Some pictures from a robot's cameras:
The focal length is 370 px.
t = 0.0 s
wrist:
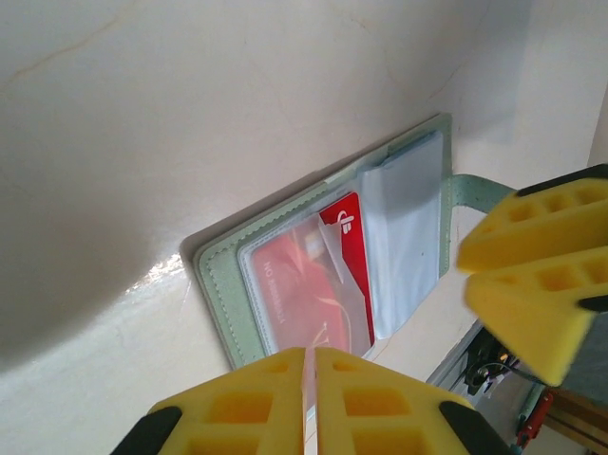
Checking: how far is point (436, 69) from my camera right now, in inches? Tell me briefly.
Roughly 7.3 inches.
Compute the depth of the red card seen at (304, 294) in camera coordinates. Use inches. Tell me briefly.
It's 5.9 inches away.
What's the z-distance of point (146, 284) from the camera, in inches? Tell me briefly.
It's about 4.2 inches away.
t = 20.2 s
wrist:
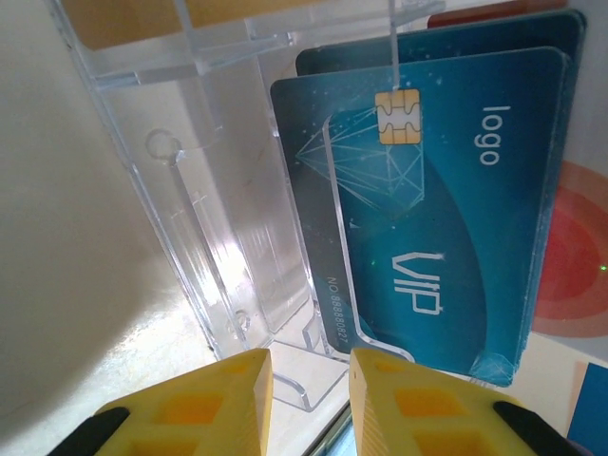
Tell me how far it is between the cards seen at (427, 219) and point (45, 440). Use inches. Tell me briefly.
Looks like 3.9 inches.
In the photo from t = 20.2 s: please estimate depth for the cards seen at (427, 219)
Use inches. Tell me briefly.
Roughly 3.4 inches from the viewpoint.
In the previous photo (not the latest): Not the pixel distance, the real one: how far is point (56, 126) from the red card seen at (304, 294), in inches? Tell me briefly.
Best guess: 3.9 inches.
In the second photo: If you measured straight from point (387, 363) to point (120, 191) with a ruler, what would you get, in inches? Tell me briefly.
That's roughly 2.7 inches.
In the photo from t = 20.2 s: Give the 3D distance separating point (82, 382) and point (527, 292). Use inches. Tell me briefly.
Estimated: 4.1 inches.
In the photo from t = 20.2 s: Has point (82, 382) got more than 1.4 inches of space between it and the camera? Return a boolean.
true
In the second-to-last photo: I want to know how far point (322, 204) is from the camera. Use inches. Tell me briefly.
Depth: 5.8 inches.
